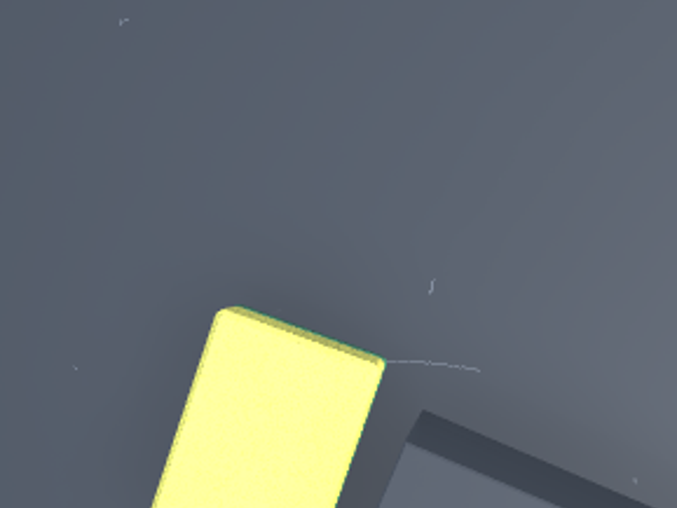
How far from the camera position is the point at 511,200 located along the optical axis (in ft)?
1.32

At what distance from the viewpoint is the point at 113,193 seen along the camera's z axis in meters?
0.42

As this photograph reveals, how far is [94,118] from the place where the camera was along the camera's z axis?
16.72 inches

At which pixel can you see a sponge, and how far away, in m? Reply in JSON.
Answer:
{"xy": [263, 450], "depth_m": 0.393}

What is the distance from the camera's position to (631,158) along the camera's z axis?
394 mm
